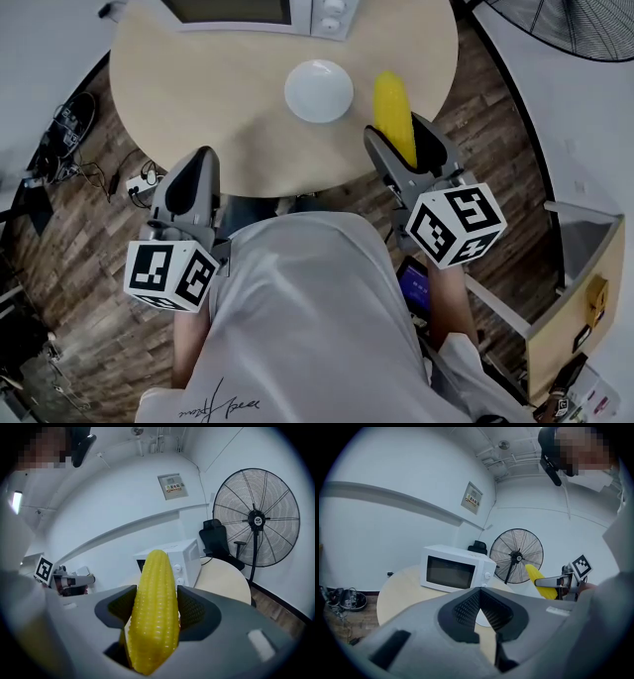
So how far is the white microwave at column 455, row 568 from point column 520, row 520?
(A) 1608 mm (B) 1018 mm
A
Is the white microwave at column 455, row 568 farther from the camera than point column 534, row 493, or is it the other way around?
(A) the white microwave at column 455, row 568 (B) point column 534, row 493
B
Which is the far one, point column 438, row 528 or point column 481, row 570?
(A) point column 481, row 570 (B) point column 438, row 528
B
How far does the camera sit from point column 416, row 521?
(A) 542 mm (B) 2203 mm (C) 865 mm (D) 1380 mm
C
